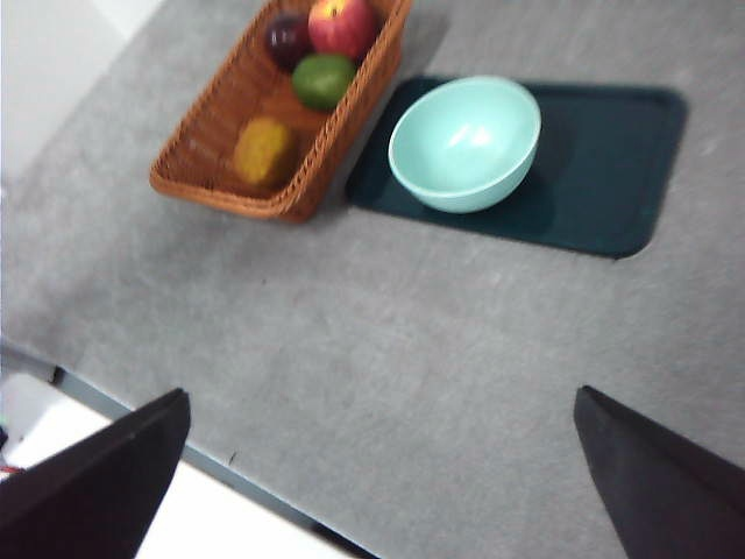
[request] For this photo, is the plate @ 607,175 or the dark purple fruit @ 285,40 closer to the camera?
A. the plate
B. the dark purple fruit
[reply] A
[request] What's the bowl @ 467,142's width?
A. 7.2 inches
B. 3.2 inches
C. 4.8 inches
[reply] C
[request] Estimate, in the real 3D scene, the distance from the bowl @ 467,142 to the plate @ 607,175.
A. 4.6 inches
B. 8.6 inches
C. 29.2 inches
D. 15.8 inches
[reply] A
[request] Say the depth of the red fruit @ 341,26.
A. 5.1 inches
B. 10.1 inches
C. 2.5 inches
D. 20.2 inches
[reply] D
